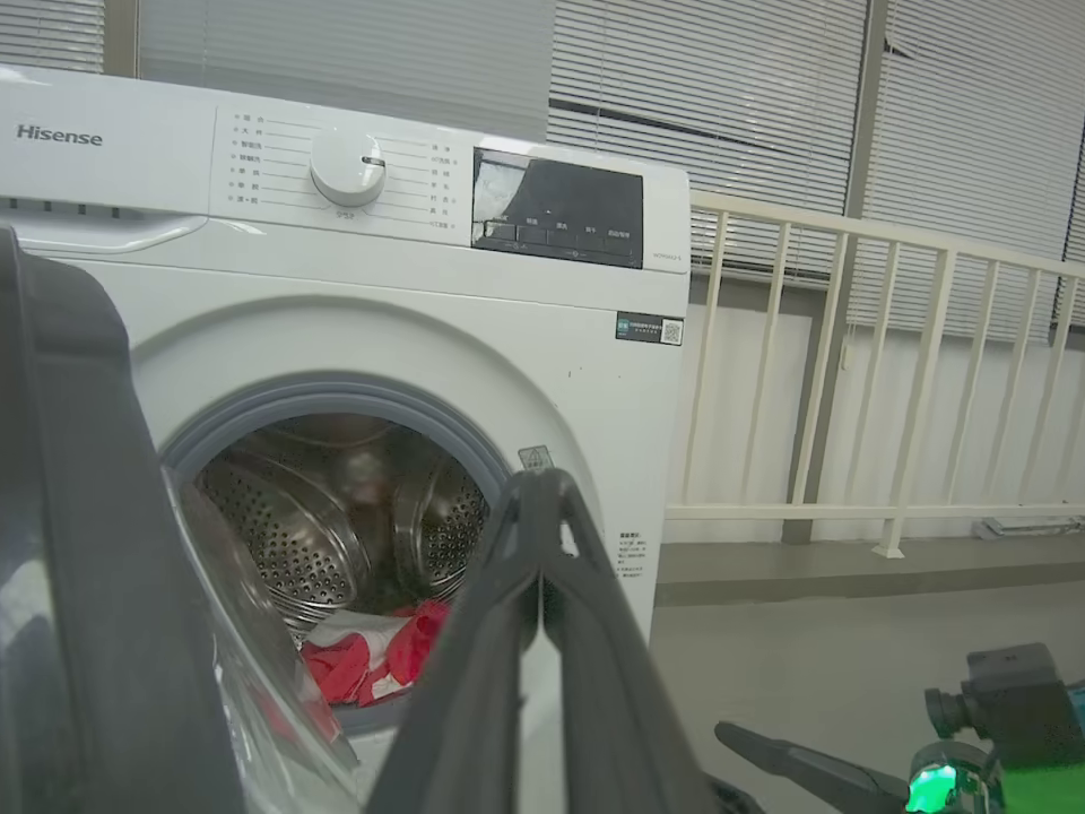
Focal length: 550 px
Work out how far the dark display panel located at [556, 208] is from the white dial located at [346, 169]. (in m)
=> 0.166m.
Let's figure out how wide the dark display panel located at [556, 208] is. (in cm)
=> 8.0cm.
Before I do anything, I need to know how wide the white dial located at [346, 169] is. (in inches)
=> 2.1in.
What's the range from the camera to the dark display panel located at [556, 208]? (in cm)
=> 45.2cm.
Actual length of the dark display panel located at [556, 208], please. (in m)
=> 0.146m.
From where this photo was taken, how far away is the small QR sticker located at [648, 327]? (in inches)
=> 19.3in.
